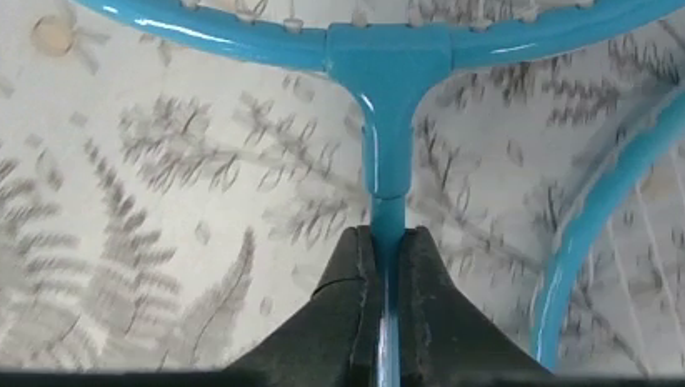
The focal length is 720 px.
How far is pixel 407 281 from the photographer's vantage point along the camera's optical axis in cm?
10.9

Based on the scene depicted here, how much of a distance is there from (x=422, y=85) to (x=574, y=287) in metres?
0.084

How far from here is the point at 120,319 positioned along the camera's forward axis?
19.8 cm

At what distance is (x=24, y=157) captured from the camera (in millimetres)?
178

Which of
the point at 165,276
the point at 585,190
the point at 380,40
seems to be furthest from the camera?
the point at 165,276

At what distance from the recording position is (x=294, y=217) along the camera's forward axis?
0.177 metres

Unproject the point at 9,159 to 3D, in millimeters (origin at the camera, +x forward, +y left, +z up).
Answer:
(179, 80, 9)

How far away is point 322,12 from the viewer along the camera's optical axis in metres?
0.153

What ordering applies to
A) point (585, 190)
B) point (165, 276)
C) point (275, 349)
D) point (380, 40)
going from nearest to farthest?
1. point (275, 349)
2. point (380, 40)
3. point (585, 190)
4. point (165, 276)

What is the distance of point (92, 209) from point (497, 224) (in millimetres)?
99

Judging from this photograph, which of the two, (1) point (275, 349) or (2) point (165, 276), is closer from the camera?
(1) point (275, 349)

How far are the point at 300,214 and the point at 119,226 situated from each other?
0.046 meters

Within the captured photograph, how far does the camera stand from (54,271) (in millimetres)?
193

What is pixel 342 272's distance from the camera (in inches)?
4.46

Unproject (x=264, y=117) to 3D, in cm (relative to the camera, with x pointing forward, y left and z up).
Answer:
(16.6, 1.8, 1.8)

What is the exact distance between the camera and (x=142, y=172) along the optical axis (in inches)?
6.94

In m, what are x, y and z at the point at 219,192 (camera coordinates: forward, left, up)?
(0.176, 0.029, 0.000)

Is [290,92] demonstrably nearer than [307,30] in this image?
No

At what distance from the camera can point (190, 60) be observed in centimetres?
16.2

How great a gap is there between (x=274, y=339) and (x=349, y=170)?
0.084 m

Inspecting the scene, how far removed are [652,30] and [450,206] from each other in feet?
0.196

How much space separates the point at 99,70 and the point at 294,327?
98mm

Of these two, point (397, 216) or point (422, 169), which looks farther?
point (422, 169)
